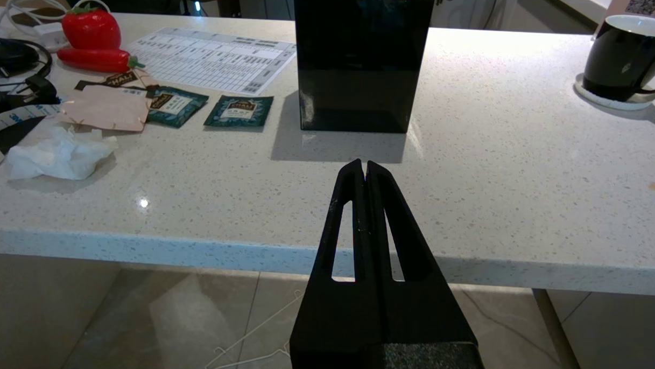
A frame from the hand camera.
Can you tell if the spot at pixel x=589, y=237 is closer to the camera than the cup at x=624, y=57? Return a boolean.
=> true
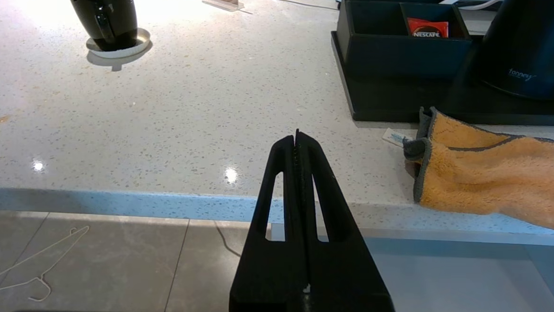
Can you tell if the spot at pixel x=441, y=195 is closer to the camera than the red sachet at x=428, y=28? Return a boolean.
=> true
